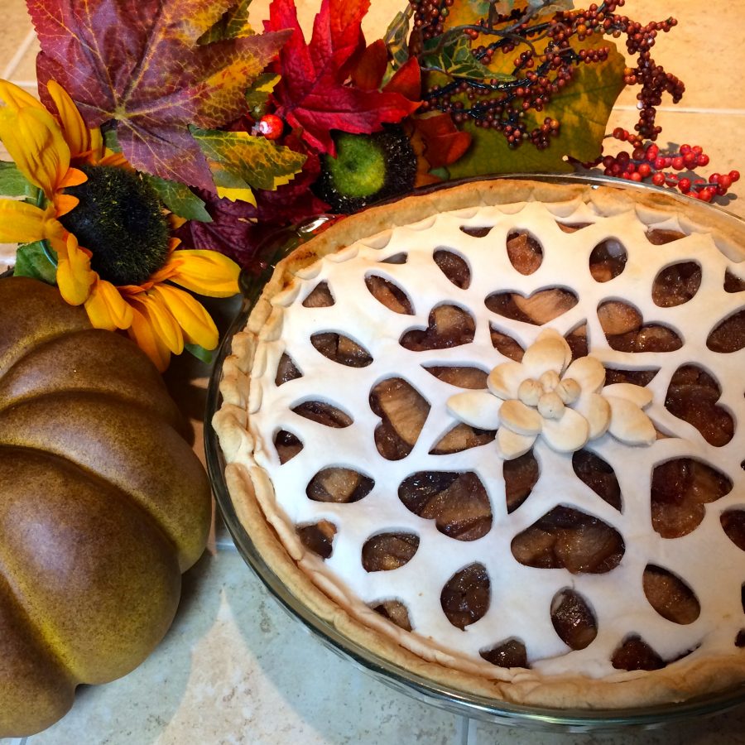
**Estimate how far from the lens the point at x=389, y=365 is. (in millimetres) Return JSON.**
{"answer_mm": 414}

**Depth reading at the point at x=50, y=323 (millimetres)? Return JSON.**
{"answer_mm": 422}

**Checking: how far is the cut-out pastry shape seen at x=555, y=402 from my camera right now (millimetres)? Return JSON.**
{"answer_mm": 385}

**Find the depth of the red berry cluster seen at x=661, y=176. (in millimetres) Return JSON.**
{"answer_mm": 509}

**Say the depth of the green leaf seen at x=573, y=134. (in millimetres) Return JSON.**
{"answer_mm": 488}

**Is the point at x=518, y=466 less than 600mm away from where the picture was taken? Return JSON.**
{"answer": true}

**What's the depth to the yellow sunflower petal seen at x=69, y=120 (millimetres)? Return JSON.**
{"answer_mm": 424}

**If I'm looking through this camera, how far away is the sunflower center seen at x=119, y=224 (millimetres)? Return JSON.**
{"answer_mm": 429}

